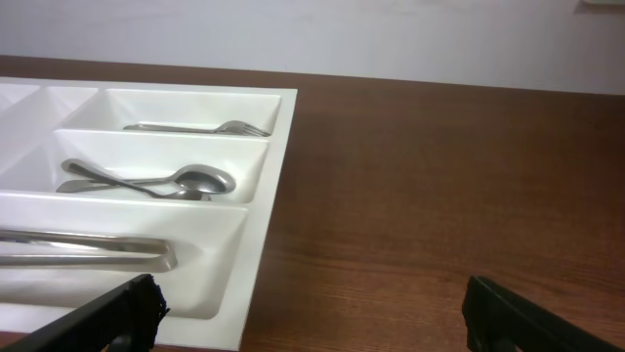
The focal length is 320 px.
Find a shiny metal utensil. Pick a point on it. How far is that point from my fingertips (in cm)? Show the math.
Where the fingertips would meet: pixel (309, 291), depth ≈ 9.5 cm
Shiny metal utensil: pixel (94, 242), depth ≈ 30.8 cm
Forward = object depth - fingertip depth = 30.8 - 9.5 = 21.3 cm
Right of the fingertips ≈ -21.1 cm
Down from the fingertips ≈ 3.2 cm
Straight-line distance = √(forward² + right² + down²) = √(21.3² + (-21.1)² + 3.2²) = 30.2 cm
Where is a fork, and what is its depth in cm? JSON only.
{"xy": [235, 127], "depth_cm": 43.3}
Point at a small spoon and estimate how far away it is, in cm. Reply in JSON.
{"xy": [202, 177], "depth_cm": 36.1}
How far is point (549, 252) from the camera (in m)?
0.303
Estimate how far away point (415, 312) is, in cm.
26.1
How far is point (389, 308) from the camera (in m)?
0.263
